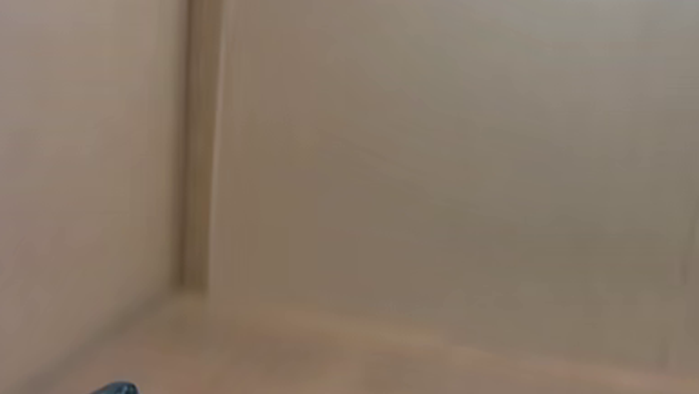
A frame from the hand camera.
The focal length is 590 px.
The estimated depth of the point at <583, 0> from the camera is 85.7 cm.
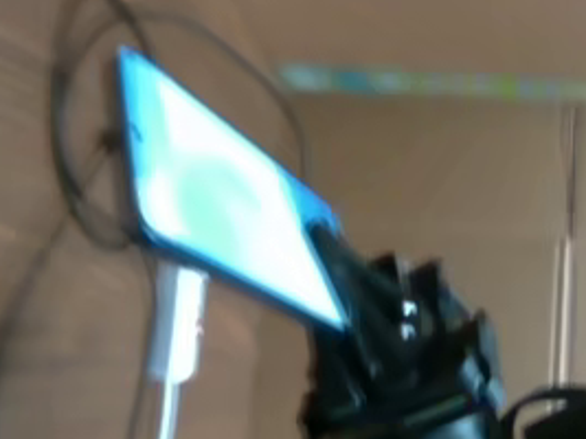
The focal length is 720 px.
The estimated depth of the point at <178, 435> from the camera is 74.8 cm.
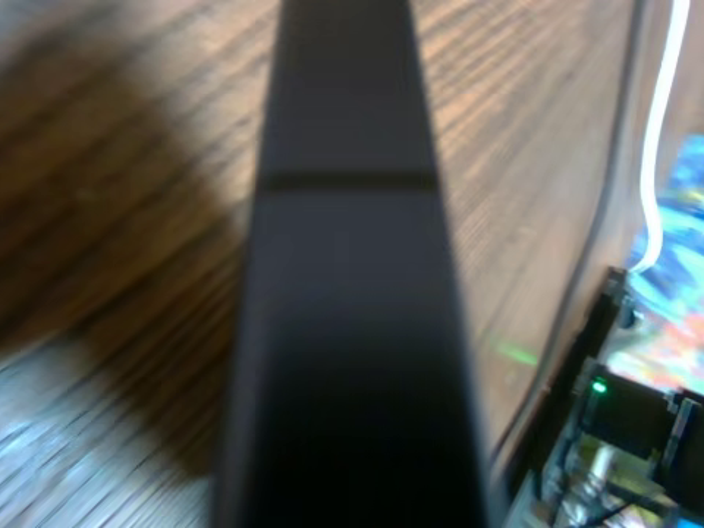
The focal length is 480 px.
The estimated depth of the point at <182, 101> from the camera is 9.6 cm.
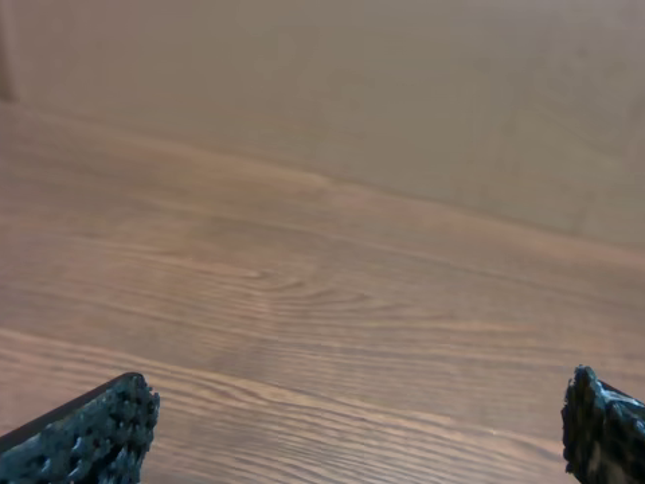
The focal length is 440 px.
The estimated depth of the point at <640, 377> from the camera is 36.3 cm.
